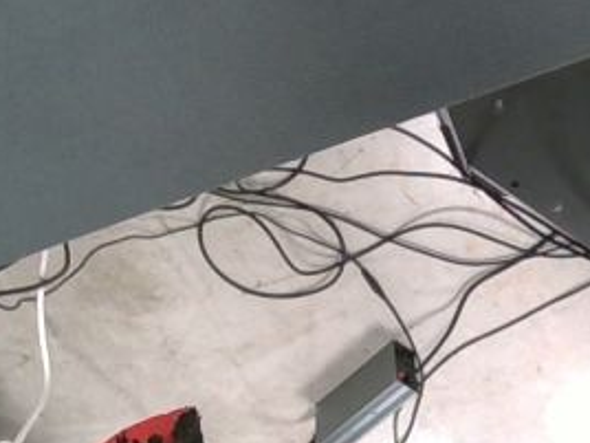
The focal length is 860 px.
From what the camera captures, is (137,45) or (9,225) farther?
(9,225)

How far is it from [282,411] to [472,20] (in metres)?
1.508

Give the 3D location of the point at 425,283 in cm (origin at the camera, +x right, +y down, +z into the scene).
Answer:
(23.0, 10.8, 148.6)

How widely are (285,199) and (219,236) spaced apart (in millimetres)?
131

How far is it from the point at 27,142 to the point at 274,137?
0.066 metres

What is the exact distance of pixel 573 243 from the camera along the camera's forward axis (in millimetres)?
919

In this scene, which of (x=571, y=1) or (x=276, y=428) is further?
(x=276, y=428)

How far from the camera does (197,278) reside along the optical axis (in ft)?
4.890

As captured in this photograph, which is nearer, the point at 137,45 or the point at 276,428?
the point at 137,45

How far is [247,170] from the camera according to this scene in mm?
251

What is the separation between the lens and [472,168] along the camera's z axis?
0.963m

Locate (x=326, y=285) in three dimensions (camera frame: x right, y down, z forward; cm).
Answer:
(5.8, 11.0, 149.1)

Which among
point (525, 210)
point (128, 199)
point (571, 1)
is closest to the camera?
point (571, 1)

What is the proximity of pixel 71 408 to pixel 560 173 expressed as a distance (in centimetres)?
109.0

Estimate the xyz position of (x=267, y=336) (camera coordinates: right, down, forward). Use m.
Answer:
(-0.044, 0.205, 1.560)

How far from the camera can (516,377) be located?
1.620 m

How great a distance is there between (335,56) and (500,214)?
1209 millimetres

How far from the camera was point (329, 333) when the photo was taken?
61.15 inches

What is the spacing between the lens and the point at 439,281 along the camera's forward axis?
148.2 centimetres

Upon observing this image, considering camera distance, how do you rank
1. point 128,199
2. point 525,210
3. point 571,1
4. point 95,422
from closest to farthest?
point 571,1
point 128,199
point 525,210
point 95,422

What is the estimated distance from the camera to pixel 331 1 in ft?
0.733

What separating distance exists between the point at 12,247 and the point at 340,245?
3.886 feet

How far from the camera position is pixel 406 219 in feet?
4.625
